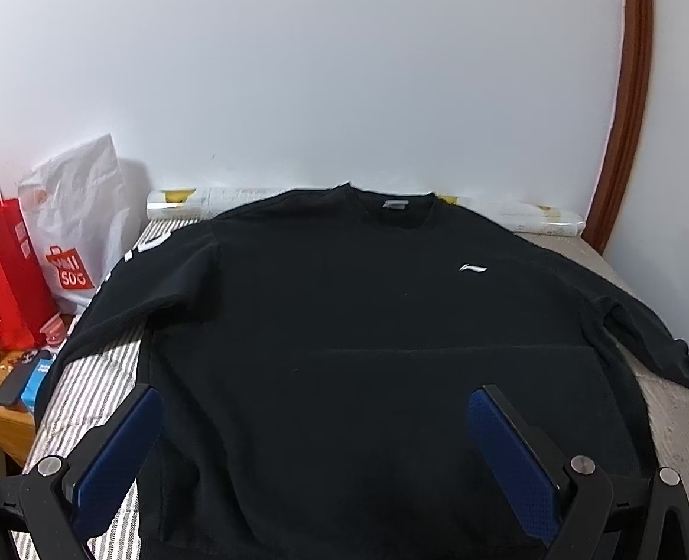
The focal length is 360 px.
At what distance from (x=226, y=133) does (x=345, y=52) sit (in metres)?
0.250

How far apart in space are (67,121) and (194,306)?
0.502m

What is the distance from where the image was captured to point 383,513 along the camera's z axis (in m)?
0.229

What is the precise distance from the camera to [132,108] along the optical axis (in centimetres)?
51.6

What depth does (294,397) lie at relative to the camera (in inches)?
12.31

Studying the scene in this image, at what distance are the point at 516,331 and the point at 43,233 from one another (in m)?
0.749

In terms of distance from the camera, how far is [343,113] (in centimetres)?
58.7

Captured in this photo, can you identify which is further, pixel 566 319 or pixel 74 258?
pixel 74 258

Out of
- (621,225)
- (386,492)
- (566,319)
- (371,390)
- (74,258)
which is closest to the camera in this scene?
(386,492)

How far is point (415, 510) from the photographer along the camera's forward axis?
9.16 inches

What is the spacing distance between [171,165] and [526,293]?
0.638 m

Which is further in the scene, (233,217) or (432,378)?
(233,217)

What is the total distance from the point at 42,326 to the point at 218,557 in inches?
23.45

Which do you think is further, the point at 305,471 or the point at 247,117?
the point at 247,117

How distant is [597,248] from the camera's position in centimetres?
77.0

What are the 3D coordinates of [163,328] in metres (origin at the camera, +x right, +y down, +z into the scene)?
(-0.198, 0.054, 0.362)

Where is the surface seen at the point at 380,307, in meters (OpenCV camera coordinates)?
(0.043, 0.033, 0.438)

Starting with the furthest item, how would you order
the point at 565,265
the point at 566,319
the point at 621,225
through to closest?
the point at 621,225
the point at 565,265
the point at 566,319

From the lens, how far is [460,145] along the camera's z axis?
641 millimetres

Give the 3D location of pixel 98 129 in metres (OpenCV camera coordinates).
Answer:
(-0.451, -0.284, 0.520)

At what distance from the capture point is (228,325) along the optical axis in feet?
1.255

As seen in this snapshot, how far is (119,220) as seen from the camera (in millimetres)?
551

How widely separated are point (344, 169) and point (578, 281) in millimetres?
463
